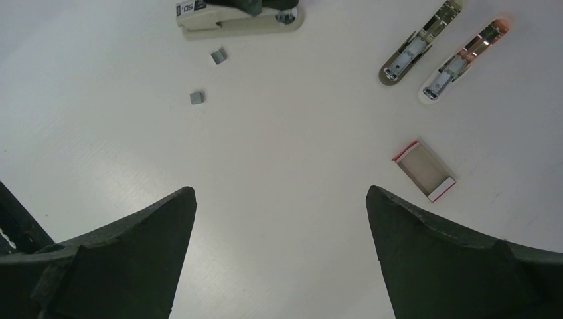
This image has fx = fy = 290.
<question>Would the hand remain short of the small open box at pixel column 423, row 170 following a 7cm forward move along its axis?</question>
<answer>yes</answer>
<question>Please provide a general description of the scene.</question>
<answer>The view looks down on a pale, smooth work surface, with two dark gripper fingers reaching in from the bottom. Two slender stapler-like objects lie at the upper right, with a shallow rectangular box below them. Two small grey blocks lie at the upper left, near a pale elongated object that is partly covered by something dark at the top edge.</answer>
<question>Should the hand be moved left or right to match up with the small open box at pixel column 423, row 170?</question>
<answer>right</answer>
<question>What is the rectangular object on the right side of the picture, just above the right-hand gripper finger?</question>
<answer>It is a small, shallow open box with red along its two short ends.</answer>
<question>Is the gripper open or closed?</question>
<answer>The gripper is open.</answer>
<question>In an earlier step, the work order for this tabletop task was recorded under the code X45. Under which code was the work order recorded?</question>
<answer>The work order was recorded under the code X45.</answer>
